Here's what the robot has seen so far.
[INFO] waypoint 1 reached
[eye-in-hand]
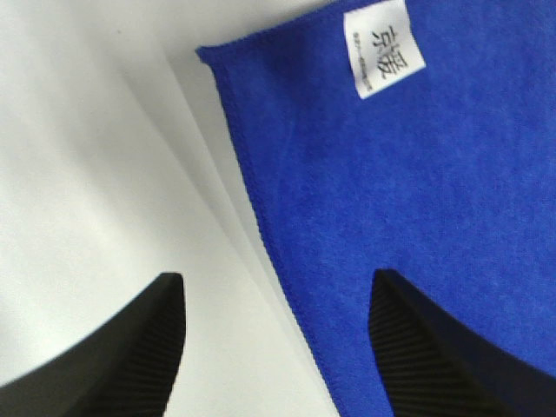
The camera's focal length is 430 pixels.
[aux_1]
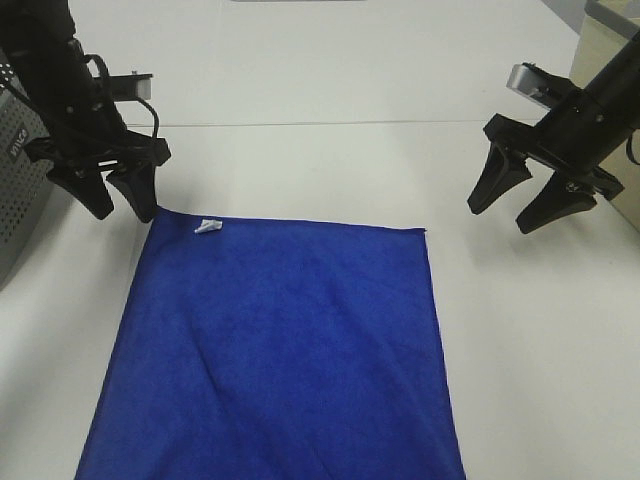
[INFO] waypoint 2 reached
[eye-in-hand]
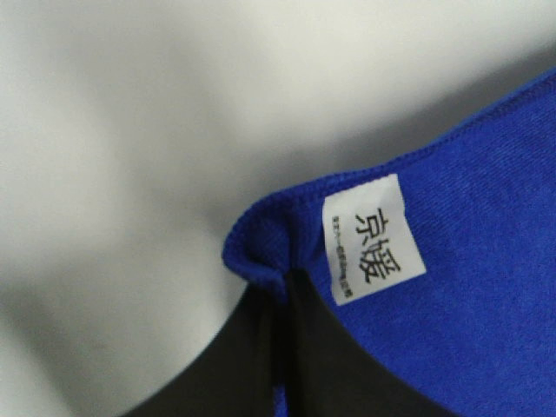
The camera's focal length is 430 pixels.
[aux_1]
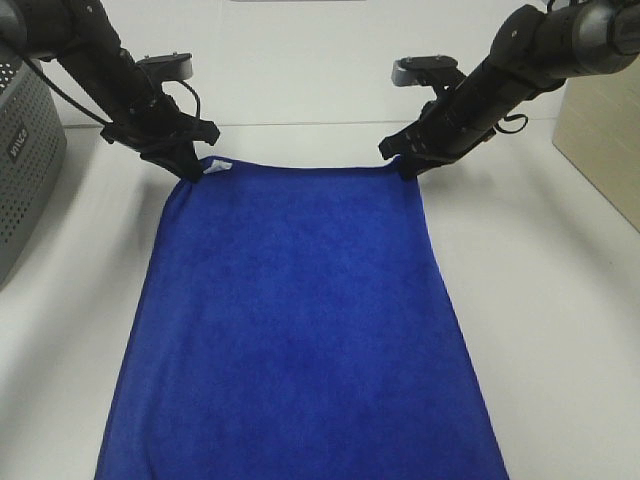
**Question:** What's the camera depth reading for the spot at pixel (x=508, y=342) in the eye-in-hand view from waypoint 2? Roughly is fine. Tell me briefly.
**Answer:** Roughly 171 mm from the viewpoint.

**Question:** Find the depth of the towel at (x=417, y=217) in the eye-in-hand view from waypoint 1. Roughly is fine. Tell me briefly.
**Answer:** 203 mm, roughly.

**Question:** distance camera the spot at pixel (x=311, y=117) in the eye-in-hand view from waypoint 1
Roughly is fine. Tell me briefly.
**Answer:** It's 174 mm away.

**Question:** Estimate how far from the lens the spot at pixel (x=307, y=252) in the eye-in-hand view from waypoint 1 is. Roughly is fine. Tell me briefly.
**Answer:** 197 mm, roughly.

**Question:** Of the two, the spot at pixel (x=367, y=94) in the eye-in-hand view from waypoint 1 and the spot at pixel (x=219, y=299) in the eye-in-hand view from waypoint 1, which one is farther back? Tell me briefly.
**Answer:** The spot at pixel (x=219, y=299) in the eye-in-hand view from waypoint 1.

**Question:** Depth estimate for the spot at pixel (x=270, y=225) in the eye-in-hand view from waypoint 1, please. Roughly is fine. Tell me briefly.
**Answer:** Its depth is about 188 mm.

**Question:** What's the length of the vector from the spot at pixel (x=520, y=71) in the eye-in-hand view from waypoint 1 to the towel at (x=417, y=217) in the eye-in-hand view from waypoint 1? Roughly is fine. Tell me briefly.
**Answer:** About 77 mm apart.

